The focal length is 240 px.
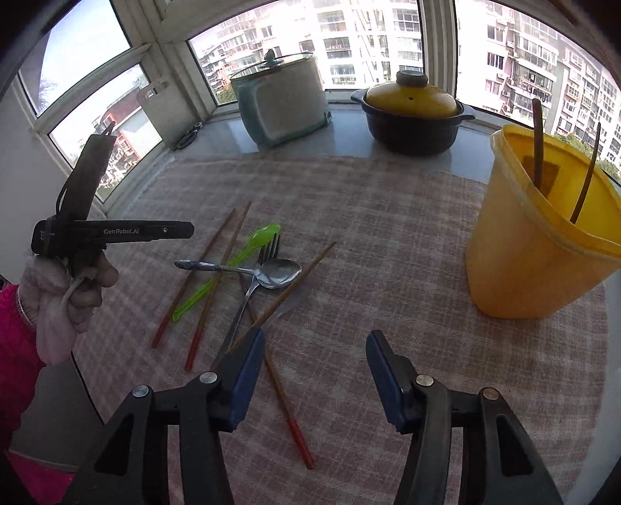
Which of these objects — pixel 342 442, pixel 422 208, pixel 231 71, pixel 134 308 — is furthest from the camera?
pixel 231 71

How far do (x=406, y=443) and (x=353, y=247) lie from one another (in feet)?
0.66

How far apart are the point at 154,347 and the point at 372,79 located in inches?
25.52

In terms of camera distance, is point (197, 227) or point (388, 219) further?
point (197, 227)

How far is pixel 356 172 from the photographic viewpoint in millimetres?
314

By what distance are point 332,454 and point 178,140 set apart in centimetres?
83.1

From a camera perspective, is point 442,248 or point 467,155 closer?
point 442,248

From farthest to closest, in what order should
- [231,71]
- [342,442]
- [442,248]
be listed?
[231,71]
[442,248]
[342,442]

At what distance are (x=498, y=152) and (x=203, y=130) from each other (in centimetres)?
74.4

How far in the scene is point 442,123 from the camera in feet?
0.79

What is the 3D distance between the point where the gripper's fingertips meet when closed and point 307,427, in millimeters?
106

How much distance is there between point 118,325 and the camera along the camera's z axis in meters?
0.27

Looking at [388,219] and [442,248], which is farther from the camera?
[388,219]

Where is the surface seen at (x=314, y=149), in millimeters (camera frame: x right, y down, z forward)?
(3, -205, 371)

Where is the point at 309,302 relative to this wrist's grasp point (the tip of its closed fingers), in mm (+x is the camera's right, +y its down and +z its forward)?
(-4, -6, 103)

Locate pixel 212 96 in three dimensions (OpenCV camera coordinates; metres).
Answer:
(-0.326, -0.567, 0.575)

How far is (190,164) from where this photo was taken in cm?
45.8

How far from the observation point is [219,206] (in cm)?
34.3

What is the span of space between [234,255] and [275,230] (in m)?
0.06

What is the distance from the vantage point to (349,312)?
21.8cm

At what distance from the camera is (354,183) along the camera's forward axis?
11.92 inches

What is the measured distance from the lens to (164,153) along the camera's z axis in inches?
22.39

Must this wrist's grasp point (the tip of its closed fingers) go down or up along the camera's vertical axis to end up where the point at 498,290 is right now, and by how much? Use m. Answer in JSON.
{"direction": "up", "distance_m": 0.021}

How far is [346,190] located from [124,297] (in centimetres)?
38.2

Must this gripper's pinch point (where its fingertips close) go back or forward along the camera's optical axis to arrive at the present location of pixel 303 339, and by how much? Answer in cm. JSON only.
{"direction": "forward", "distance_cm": 8.5}

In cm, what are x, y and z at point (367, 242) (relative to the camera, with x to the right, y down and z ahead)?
(5.9, -3.0, 25.2)

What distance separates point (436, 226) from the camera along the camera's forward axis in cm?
24.3
